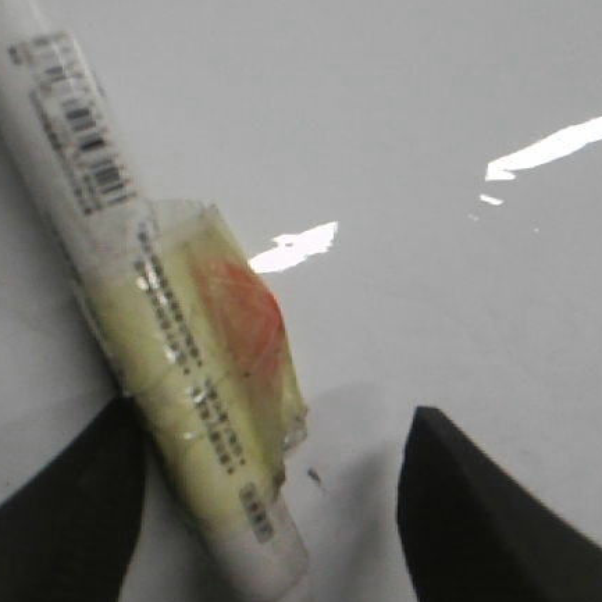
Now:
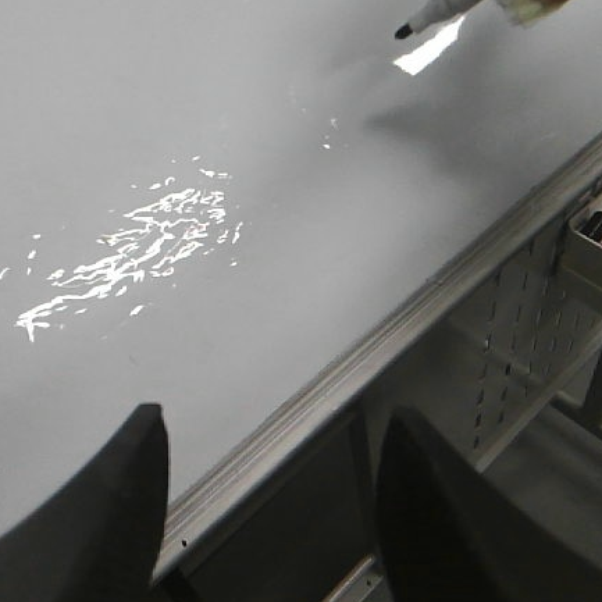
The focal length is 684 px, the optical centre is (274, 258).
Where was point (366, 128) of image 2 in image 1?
out of view
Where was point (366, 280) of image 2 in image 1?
out of view
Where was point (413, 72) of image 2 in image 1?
out of view
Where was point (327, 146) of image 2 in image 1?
out of view
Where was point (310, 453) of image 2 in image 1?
out of view
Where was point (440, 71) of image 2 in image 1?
out of view
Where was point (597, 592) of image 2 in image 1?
on the gripper
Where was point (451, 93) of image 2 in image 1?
out of view
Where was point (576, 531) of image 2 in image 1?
out of view
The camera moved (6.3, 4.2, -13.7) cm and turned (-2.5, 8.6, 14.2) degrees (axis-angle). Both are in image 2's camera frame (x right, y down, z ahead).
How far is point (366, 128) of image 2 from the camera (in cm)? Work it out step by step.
Match in image 1: out of view, so can't triangulate
Depth by eye: about 30.6 cm
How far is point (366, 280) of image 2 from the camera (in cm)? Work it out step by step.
Match in image 1: out of view, so can't triangulate
Depth by eye: about 30.4 cm
